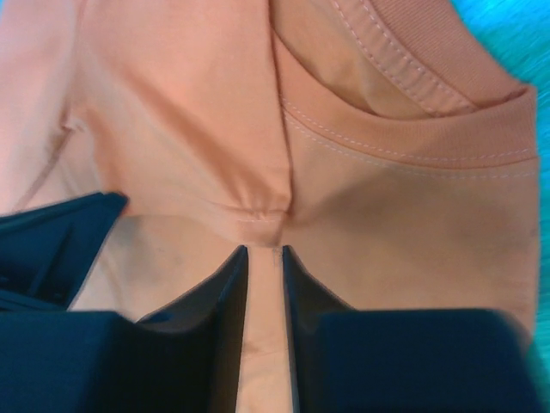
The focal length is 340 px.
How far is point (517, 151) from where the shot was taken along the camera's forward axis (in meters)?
0.114

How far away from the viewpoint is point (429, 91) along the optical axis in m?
0.123

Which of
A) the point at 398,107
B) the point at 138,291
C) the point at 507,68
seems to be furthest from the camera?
the point at 138,291

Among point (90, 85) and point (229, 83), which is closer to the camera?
point (229, 83)

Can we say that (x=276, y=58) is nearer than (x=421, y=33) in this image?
No

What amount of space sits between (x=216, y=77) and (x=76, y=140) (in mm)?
154

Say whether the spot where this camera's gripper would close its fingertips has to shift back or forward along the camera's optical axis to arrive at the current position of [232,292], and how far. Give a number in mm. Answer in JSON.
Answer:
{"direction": "back", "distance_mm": 53}

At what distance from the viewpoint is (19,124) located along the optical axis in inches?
11.95

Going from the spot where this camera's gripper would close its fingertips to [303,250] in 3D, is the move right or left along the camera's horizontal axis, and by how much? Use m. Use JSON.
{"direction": "right", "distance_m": 0.020}

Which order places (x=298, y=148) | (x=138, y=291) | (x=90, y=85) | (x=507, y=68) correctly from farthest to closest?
(x=138, y=291) > (x=90, y=85) > (x=298, y=148) > (x=507, y=68)

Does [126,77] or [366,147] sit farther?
[126,77]

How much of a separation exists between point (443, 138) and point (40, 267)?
226 millimetres

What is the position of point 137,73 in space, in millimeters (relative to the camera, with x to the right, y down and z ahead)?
(-80, -77, 191)

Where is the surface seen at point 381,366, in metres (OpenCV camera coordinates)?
(0.010, 0.014, 0.031)

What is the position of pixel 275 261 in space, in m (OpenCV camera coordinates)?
(-0.001, 0.031, 0.198)

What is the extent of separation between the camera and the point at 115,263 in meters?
0.305

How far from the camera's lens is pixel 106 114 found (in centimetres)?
21.6

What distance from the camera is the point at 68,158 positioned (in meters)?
0.274

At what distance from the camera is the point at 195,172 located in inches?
7.17

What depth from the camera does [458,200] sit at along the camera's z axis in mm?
132

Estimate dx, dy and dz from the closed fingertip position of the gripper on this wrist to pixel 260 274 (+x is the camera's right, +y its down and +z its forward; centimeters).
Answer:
(-0.4, 2.1, 5.9)

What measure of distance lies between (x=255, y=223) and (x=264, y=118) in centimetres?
5.0

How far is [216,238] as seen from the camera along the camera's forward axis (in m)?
0.218

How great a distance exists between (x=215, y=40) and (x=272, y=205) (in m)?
0.081

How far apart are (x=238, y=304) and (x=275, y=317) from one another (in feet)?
0.375

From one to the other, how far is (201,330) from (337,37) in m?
0.116

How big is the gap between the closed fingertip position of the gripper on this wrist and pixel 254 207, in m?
0.027
